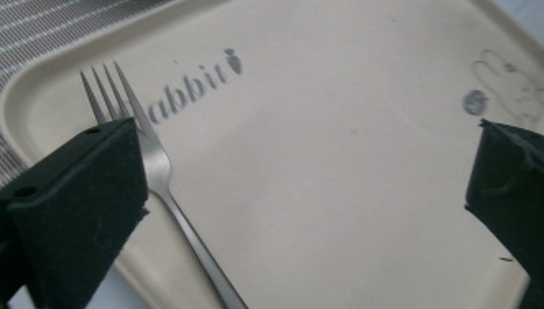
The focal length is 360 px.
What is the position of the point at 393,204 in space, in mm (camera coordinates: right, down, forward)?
(74, 31, 215)

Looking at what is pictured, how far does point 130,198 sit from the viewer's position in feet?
0.279

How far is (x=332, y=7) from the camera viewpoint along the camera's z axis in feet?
0.919

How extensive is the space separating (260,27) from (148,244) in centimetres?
16.2

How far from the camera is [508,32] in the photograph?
0.332m

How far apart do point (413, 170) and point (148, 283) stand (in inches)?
6.74

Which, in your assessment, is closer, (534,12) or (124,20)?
(124,20)

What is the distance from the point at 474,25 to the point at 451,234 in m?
0.216

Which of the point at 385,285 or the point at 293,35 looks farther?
the point at 293,35

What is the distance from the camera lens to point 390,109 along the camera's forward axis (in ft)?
0.818

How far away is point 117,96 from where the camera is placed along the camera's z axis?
0.645 feet

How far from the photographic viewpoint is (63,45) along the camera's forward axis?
0.674 feet

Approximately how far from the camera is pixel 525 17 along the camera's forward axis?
0.365 m

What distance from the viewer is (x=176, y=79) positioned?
0.212m

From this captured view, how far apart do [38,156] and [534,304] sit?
30.2cm

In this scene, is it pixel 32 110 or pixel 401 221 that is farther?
pixel 401 221

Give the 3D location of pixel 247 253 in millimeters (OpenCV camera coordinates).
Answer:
(-12, 50, 177)
